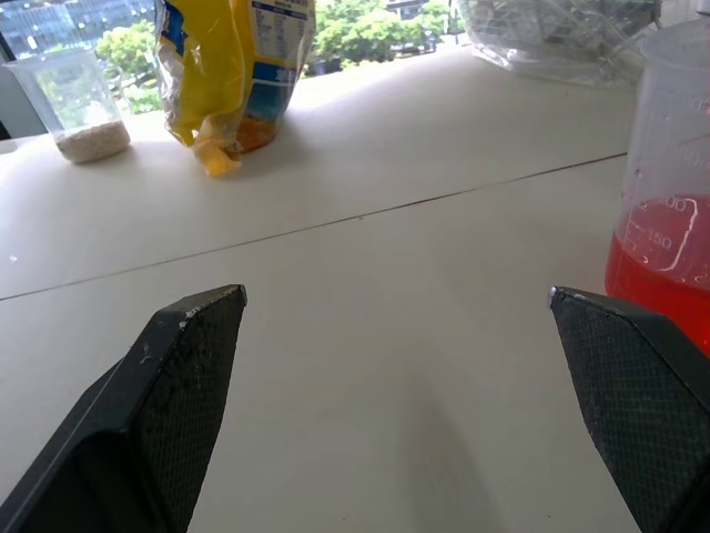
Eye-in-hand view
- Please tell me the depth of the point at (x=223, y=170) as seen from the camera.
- approx. 34.9 cm
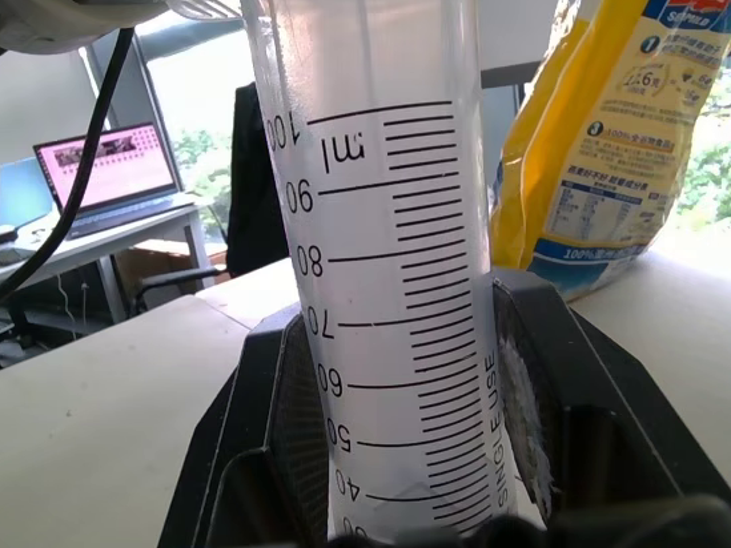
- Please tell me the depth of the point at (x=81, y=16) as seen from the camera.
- approx. 16.6 cm
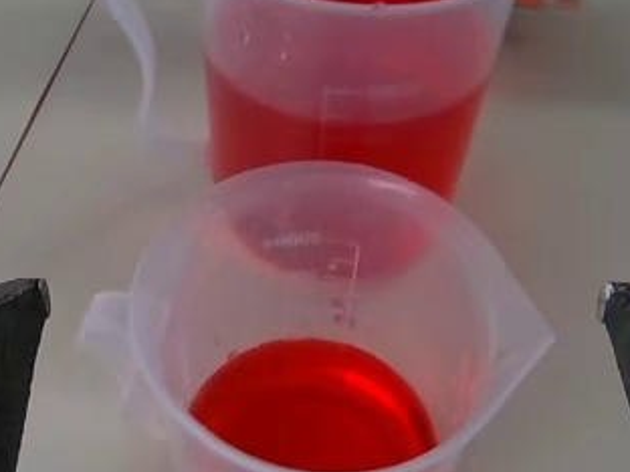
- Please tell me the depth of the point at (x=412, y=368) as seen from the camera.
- approx. 21.0 cm
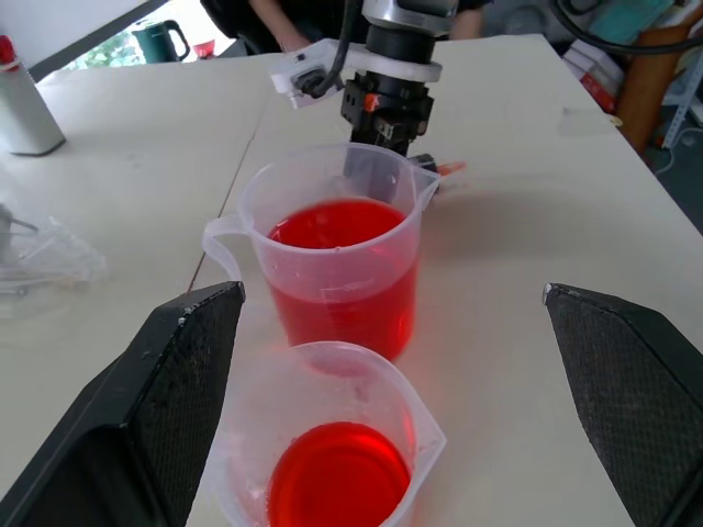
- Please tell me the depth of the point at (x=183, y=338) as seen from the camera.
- approx. 7.0 cm
